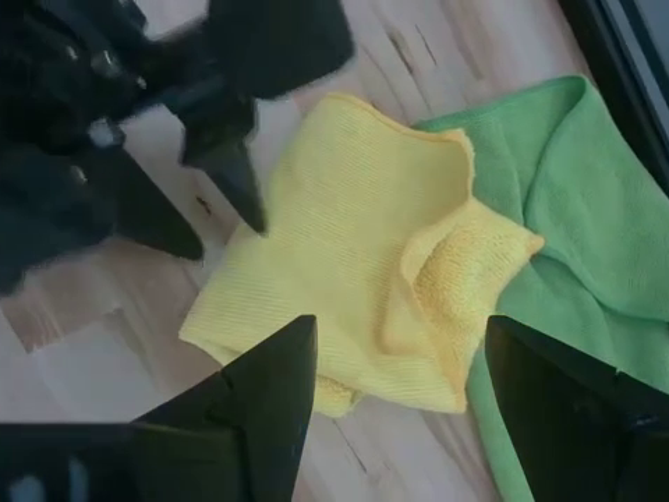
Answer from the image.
the yellow towel at pixel (358, 265) forward offset from the fingertips along the gripper's axis = 4.9 inches.
forward end effector travel left to the green towel at pixel (597, 239) = 8.0 inches.
L/R of the green towel at pixel (597, 239) w.r.t. gripper = Right.
gripper lateral delta to the yellow towel at pixel (358, 265) = Left 0.5 inches.
